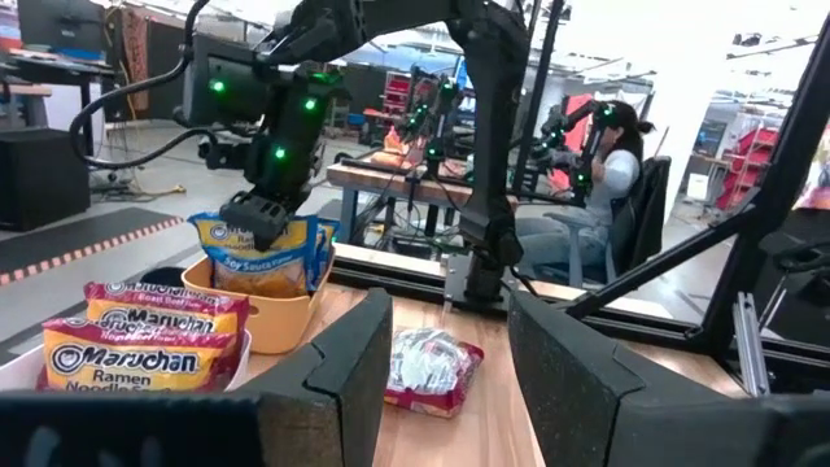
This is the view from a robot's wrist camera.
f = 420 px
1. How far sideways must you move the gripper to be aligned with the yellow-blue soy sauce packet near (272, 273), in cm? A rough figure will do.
18 to the left
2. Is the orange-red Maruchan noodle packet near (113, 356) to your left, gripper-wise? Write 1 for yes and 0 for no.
1
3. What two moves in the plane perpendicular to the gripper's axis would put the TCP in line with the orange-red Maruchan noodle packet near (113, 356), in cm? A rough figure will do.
23 to the left; 13 down
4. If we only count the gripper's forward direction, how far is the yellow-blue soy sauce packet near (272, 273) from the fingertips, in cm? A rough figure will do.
36
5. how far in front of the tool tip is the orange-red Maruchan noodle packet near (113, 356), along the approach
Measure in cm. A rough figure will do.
16
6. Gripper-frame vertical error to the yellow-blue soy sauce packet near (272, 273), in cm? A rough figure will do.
16 down
